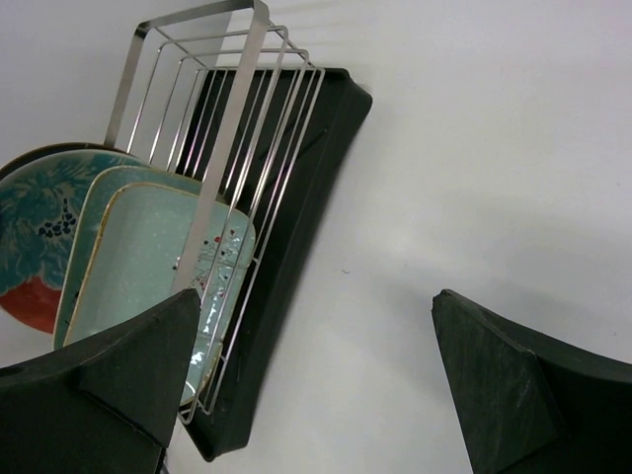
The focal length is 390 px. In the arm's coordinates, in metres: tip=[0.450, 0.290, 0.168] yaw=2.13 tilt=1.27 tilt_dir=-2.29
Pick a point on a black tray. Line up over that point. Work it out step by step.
Black tray: pixel (220, 432)
Where the gripper would land: (492, 324)
Error right in the picture ≈ -0.280 m
Error up in the picture ≈ -0.094 m
Picture right, in the arm's axes = (cos(yaw), sin(yaw)) = (cos(2.13), sin(2.13)) = (-0.531, 0.848)
Picture up, in the arm's axes = (-sin(yaw), cos(yaw)) = (-0.848, -0.531)
Move = error right × picture right + error up × picture up = -0.280 × (-0.531, 0.848) + (-0.094) × (-0.848, -0.531) = (0.228, -0.188) m
Target = tip + move = (0.450, 0.290) + (0.228, -0.188) = (0.678, 0.102) m
Distance to move = √(0.228² + (-0.188)²) = 0.296 m
Lined up to begin with (within 0.02 m)? 0.296 ≥ 0.02, so no
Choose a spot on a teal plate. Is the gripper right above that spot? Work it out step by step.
Teal plate: pixel (130, 274)
Where the gripper would land: (492, 324)
Error right in the picture ≈ -0.259 m
Error up in the picture ≈ 0.054 m
Picture right, in the arm's axes = (cos(yaw), sin(yaw)) = (cos(2.13), sin(2.13)) = (-0.531, 0.848)
Picture up, in the arm's axes = (-sin(yaw), cos(yaw)) = (-0.848, -0.531)
Move = error right × picture right + error up × picture up = -0.259 × (-0.531, 0.848) + 0.054 × (-0.848, -0.531) = (0.092, -0.248) m
Target = tip + move = (0.450, 0.290) + (0.092, -0.248) = (0.542, 0.042) m
Distance to move = √(0.092² + (-0.248)²) = 0.265 m
Lined up (within 0.02 m)? 0.265 ≥ 0.02, so no
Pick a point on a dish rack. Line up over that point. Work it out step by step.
Dish rack: pixel (231, 109)
Where the gripper would land: (492, 324)
Error right in the picture ≈ -0.118 m
Error up in the picture ≈ 0.161 m
Picture right, in the arm's axes = (cos(yaw), sin(yaw)) = (cos(2.13), sin(2.13)) = (-0.531, 0.848)
Picture up, in the arm's axes = (-sin(yaw), cos(yaw)) = (-0.848, -0.531)
Move = error right × picture right + error up × picture up = -0.118 × (-0.531, 0.848) + 0.161 × (-0.848, -0.531) = (-0.074, -0.186) m
Target = tip + move = (0.450, 0.290) + (-0.074, -0.186) = (0.376, 0.104) m
Distance to move = √((-0.074)² + (-0.186)²) = 0.200 m
Lined up to begin with (within 0.02 m)? 0.200 ≥ 0.02, so no
